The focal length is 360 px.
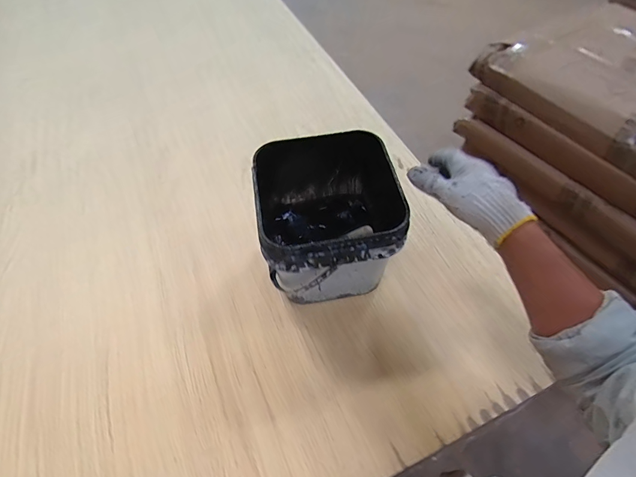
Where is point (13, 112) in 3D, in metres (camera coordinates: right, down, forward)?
(-0.760, -0.313, 0.895)

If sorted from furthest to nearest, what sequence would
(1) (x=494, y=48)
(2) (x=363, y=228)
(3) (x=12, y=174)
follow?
(1) (x=494, y=48)
(3) (x=12, y=174)
(2) (x=363, y=228)

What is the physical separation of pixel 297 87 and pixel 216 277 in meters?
0.560

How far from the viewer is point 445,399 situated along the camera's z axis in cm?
52.8

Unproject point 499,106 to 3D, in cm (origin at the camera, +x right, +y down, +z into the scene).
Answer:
(51.6, -37.4, 102.1)

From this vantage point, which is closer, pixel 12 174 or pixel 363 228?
pixel 363 228

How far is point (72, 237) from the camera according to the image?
701 mm

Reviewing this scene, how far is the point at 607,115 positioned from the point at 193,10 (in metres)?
1.230

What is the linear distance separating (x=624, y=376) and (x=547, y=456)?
3.584 ft

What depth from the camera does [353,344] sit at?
0.573 metres

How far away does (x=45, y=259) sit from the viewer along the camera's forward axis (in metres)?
0.677

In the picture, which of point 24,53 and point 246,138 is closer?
point 246,138

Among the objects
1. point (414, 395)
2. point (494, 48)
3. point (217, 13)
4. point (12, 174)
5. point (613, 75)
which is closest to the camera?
point (414, 395)

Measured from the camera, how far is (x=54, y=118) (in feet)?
2.909

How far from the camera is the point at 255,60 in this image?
3.265ft

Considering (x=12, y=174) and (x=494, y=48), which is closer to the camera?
(x=12, y=174)

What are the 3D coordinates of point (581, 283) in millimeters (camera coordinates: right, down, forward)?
(295, 51, 402)

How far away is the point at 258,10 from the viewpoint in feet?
3.763

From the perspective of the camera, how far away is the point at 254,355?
22.32 inches

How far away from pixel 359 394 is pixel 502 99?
901mm

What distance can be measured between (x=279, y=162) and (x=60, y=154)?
0.574 m

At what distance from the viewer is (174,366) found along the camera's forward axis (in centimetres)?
56.1

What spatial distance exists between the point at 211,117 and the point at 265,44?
1.087 feet
